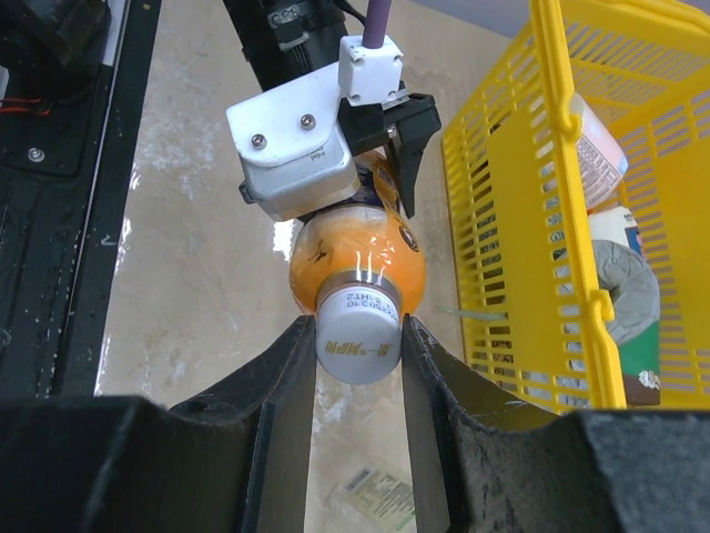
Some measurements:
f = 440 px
What's the camera's distance to point (x=48, y=41)?
around 336 mm
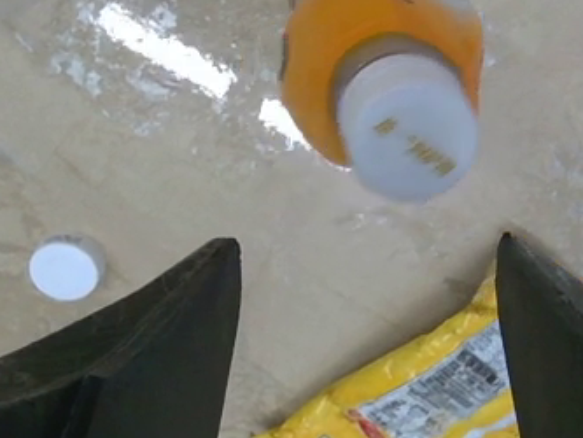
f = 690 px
What's the camera's distance to point (x=23, y=388)?
around 71 mm
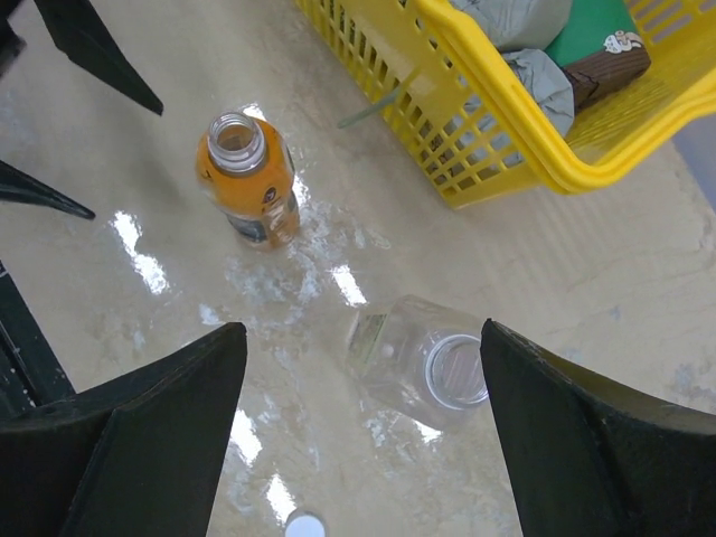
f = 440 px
What's the camera's distance to point (x=691, y=134)?
around 510 mm
